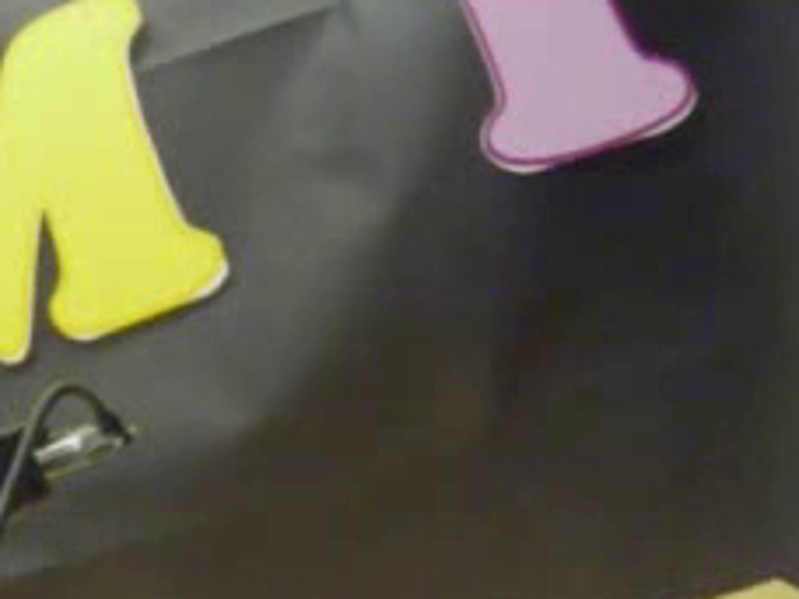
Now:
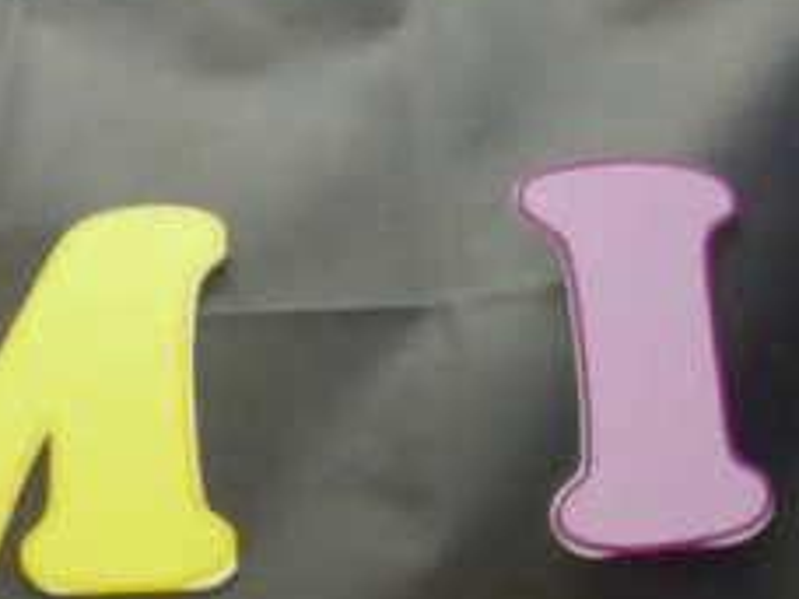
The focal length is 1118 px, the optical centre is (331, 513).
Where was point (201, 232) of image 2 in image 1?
[115, 9]
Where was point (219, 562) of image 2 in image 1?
[213, 269]
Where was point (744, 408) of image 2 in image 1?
[639, 13]
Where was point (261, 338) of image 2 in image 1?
[192, 75]
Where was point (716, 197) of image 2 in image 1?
out of view
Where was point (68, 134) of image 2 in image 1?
out of view
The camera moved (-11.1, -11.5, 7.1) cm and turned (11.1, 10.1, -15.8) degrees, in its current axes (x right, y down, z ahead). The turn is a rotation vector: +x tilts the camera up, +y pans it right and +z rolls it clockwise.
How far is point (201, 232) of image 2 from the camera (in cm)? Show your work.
Same point in image 1: (115, 9)
Lens distortion: too large to triangulate
Depth ~ 78.3 cm
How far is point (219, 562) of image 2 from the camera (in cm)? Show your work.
Same point in image 1: (213, 269)
Lens distortion: too large to triangulate
Depth ~ 72.0 cm
